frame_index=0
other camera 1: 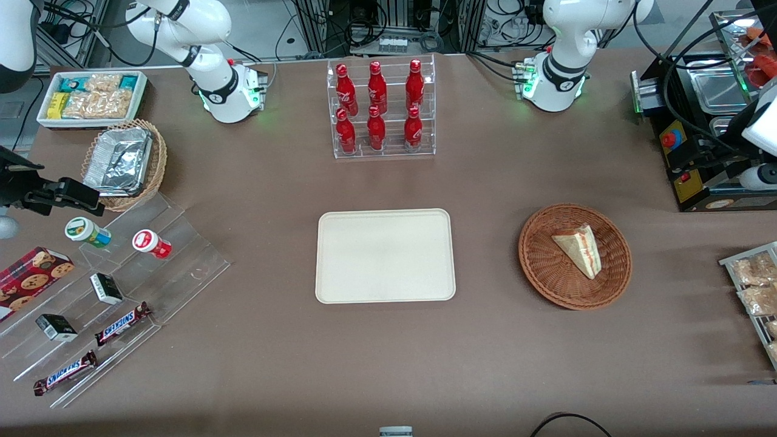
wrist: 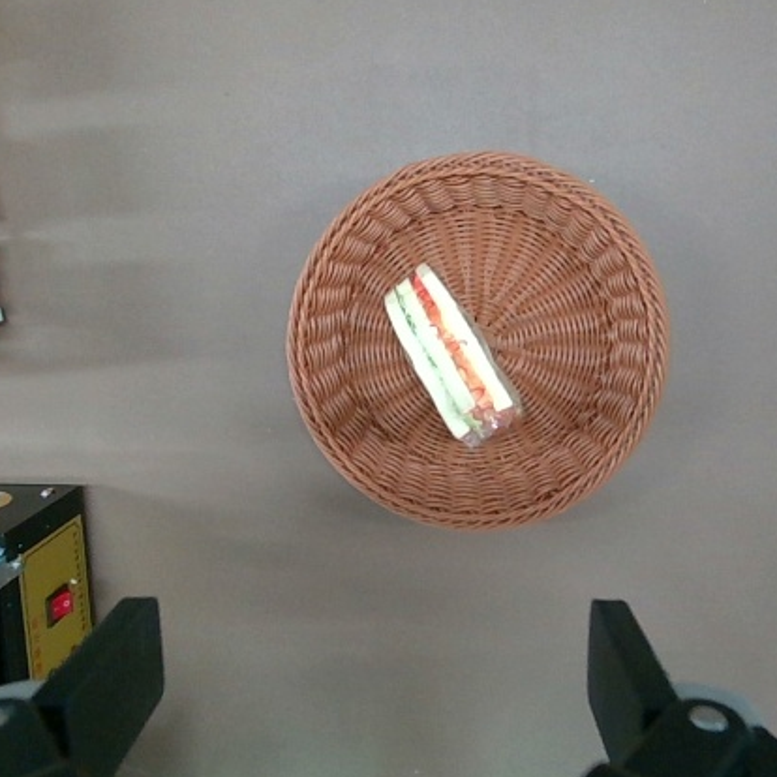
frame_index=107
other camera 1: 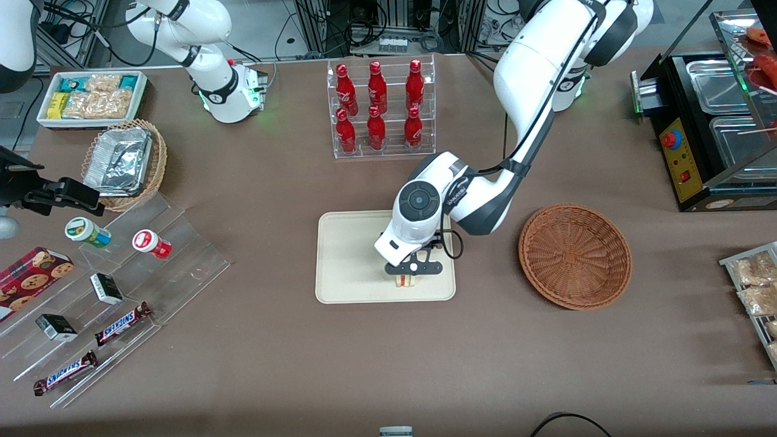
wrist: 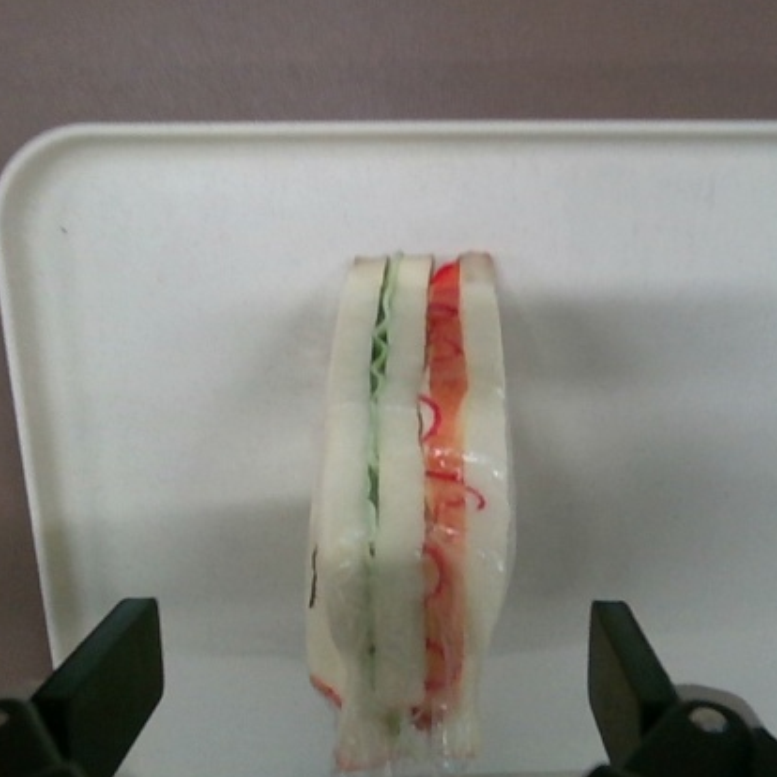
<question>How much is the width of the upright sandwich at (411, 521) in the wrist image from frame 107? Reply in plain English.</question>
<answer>Edge to edge, the upright sandwich at (411, 521) in the wrist image from frame 107 spans 5.2 centimetres.</answer>
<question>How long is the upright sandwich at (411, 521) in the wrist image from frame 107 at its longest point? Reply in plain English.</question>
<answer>From one end to the other, the upright sandwich at (411, 521) in the wrist image from frame 107 is roughly 15.0 centimetres.</answer>
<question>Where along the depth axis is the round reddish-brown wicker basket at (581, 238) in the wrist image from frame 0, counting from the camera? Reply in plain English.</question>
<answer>The distance from the camera to the round reddish-brown wicker basket at (581, 238) in the wrist image from frame 0 is 57.1 centimetres.</answer>
